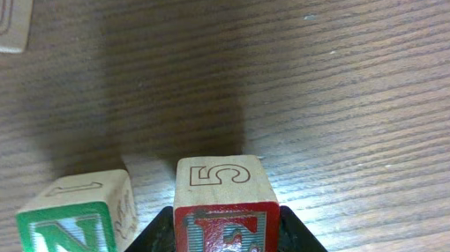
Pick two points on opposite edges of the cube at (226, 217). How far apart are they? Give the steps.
Real span ≈ 3.0 cm
Edge pixels: (174, 218), (279, 217)
Apparent span = √((279 − 174)² + (218 − 217)²) = 105 px
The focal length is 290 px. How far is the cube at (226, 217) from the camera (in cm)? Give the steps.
Distance from the camera = focal length × real span ÷ apparent span = 290 × 3.0 ÷ 105 = 8.3 cm
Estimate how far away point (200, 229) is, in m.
0.080
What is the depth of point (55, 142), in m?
0.116
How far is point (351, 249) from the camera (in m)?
0.137
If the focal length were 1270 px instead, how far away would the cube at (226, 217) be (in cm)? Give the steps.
Distance from the camera = focal length × real span ÷ apparent span = 1270 × 3.0 ÷ 105 = 36.3 cm
